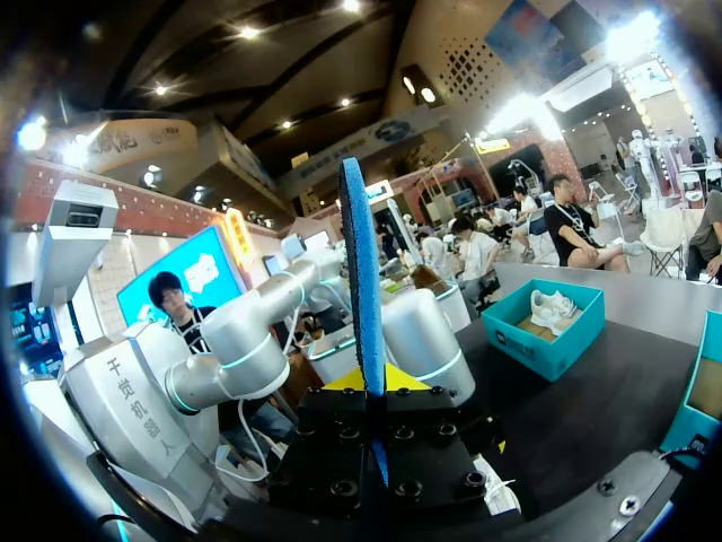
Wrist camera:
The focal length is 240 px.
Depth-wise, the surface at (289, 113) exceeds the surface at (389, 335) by 450 centimetres.
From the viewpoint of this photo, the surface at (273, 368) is 38 centimetres away.
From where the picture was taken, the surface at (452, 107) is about 520 centimetres away.
